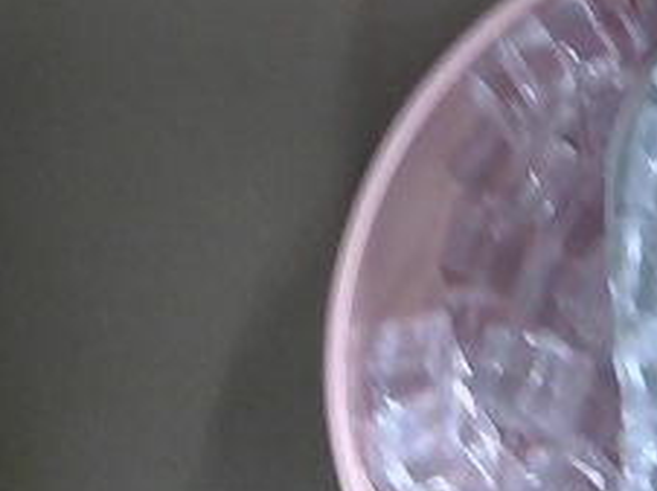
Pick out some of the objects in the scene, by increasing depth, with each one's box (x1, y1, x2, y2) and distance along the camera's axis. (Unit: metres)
clear plastic ice cube: [363, 311, 465, 413], 0.332 m
clear plastic ice cube: [468, 322, 596, 439], 0.336 m

